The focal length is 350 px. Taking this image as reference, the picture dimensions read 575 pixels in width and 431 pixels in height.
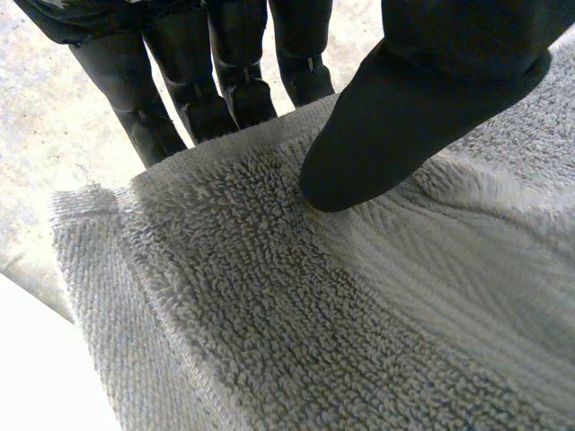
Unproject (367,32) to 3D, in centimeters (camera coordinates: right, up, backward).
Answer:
(13.8, 32.4, -61.0)

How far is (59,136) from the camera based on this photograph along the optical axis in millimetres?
483

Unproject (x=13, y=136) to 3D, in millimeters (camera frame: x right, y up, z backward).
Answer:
(-365, 110, -465)

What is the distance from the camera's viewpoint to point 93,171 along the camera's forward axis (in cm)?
50.6

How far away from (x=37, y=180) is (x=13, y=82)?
0.128 metres

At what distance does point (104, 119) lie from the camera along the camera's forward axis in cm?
49.8

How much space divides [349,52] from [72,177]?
485 mm

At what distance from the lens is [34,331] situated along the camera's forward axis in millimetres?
445

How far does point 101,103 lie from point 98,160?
0.079m

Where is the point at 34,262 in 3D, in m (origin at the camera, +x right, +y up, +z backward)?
(-0.366, -0.064, -0.504)

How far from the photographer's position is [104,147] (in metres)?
0.505

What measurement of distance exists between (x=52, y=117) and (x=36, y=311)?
0.266 m

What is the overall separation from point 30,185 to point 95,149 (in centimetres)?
9.8

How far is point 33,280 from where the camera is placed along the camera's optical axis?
50.8cm

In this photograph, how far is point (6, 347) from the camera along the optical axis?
390mm

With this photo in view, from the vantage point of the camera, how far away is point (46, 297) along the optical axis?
516 mm

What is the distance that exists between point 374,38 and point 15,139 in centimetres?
57.6

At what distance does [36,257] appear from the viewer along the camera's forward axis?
503 millimetres
